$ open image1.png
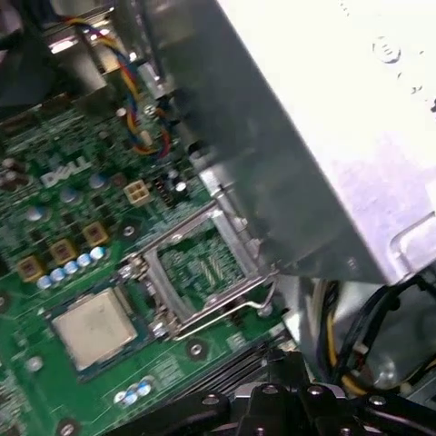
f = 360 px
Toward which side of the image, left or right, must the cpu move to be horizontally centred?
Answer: right
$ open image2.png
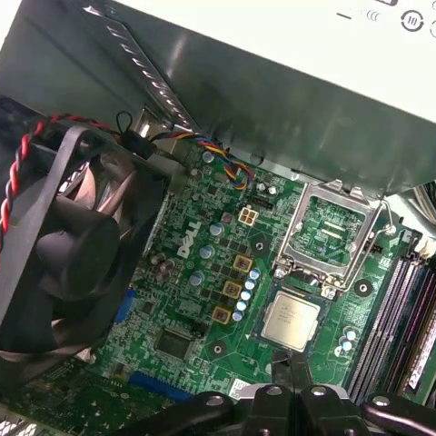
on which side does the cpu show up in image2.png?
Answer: right
